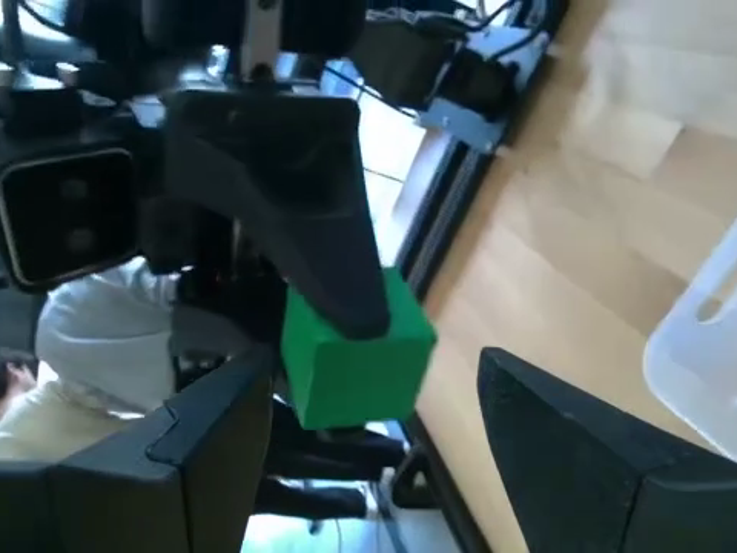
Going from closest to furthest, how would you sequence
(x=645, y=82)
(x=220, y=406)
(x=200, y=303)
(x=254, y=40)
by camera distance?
1. (x=220, y=406)
2. (x=254, y=40)
3. (x=200, y=303)
4. (x=645, y=82)

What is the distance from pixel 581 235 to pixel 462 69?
208 millimetres

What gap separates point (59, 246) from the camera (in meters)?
0.163

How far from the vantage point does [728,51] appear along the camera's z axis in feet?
1.192

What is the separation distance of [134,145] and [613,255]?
1.212 feet

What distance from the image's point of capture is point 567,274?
45.0cm

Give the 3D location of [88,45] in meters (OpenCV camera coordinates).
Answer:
(-0.123, -0.101, 0.208)

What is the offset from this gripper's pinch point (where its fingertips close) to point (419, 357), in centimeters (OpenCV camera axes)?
(1.0, 0.0, 1.4)

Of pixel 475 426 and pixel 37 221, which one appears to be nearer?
pixel 37 221

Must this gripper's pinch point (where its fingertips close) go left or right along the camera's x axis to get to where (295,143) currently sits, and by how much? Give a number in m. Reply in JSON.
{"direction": "left", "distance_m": 0.025}

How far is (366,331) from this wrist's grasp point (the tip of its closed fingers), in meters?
0.010

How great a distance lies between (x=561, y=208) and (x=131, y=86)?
38.3cm

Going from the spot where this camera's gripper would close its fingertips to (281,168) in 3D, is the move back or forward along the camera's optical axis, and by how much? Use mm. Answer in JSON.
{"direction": "forward", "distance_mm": 38}

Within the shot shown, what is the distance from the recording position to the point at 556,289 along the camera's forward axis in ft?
1.505

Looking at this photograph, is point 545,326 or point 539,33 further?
point 539,33

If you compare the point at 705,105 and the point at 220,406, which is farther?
the point at 705,105

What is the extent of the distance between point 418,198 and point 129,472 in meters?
0.639

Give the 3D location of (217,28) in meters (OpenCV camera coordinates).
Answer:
(-0.048, -0.079, 0.154)

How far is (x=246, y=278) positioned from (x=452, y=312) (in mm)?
431

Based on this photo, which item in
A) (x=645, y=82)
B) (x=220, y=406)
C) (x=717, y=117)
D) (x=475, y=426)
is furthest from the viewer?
(x=475, y=426)

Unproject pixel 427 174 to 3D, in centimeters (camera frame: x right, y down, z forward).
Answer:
(7.6, -13.4, 66.1)

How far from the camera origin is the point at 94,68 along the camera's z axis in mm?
205

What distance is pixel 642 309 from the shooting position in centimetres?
38.0

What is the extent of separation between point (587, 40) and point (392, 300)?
0.468 meters

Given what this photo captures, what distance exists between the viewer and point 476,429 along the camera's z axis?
1.682 feet

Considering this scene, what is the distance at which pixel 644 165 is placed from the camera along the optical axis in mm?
404

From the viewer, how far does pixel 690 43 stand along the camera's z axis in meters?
0.391
